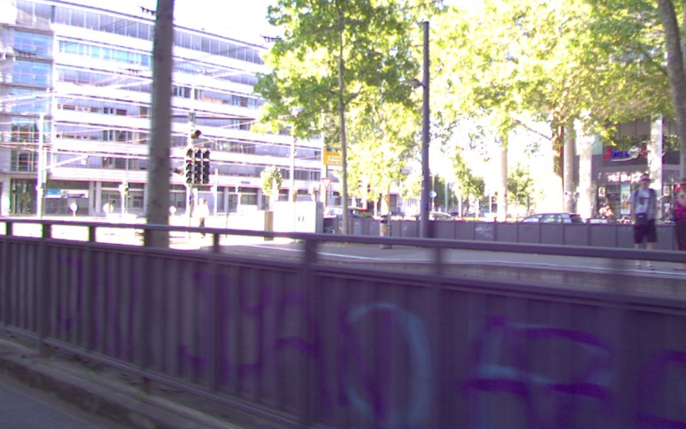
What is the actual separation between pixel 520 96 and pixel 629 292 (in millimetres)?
25703

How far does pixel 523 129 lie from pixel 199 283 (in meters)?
24.4

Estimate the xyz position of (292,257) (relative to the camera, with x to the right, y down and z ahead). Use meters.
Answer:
(-1.35, 1.13, 18.72)

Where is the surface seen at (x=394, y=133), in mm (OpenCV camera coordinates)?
(3533, -5274, 44698)

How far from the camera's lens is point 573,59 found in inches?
1214

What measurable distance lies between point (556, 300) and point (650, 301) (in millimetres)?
1565

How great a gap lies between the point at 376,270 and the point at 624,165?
5073 centimetres

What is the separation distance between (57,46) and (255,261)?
7247 cm

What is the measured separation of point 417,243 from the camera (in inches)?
826

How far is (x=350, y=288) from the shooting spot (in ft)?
39.5

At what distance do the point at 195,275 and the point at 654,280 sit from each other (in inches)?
361

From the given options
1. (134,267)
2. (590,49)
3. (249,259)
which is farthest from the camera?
(590,49)

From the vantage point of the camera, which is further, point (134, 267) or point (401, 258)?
point (401, 258)

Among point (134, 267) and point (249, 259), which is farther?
point (249, 259)

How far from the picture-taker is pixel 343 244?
73.0 feet

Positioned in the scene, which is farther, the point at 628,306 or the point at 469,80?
the point at 469,80

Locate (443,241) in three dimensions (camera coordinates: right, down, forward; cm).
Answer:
(310, 81, 2027)

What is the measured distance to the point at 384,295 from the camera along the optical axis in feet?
36.8

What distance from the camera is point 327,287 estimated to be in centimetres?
1226

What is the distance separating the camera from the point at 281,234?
310 centimetres

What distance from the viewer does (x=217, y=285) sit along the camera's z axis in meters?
12.7

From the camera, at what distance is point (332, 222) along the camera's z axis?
2352 centimetres

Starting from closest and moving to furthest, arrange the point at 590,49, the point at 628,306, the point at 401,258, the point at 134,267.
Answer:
the point at 628,306, the point at 134,267, the point at 401,258, the point at 590,49
